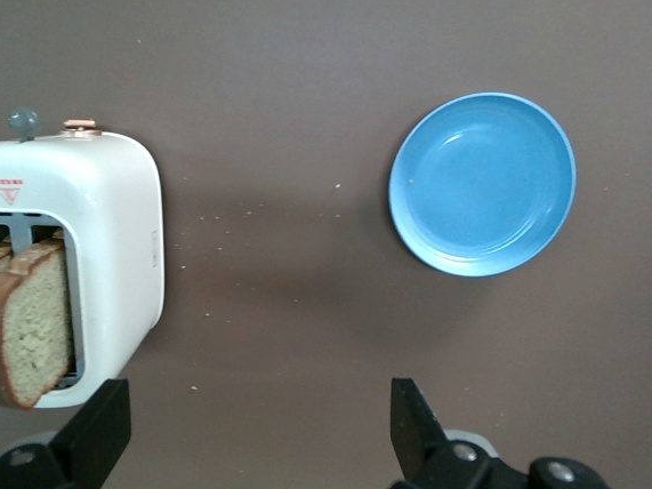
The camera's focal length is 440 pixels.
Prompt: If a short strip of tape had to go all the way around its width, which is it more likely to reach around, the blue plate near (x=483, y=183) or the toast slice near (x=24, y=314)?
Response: the toast slice

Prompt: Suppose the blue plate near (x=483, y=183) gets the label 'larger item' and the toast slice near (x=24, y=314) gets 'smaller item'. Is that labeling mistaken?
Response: no

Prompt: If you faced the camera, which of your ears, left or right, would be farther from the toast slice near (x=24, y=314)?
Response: left

